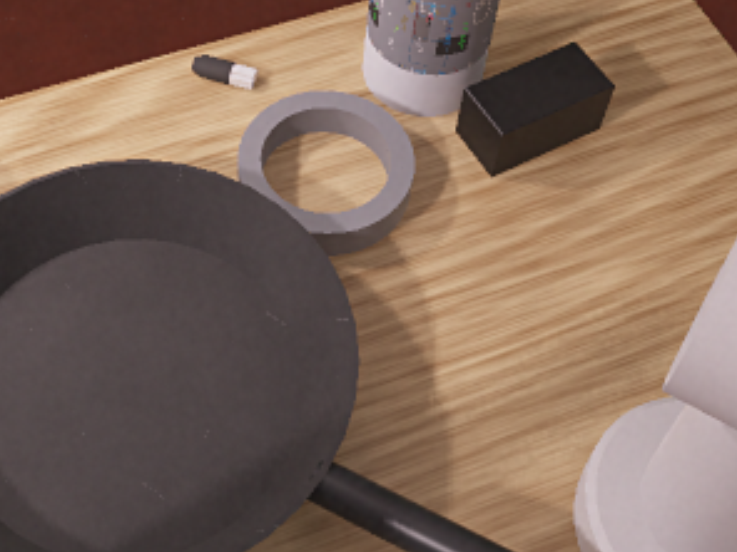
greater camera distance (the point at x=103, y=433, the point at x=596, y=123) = The point at x=596, y=123
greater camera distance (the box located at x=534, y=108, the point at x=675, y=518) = The box located at x=534, y=108
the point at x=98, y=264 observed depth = 68.8 cm
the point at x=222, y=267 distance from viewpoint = 69.3 cm
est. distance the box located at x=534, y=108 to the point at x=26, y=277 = 30.6 cm
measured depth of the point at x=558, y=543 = 63.2 cm
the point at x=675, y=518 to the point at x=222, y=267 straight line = 27.3 cm
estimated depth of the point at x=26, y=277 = 68.0 cm
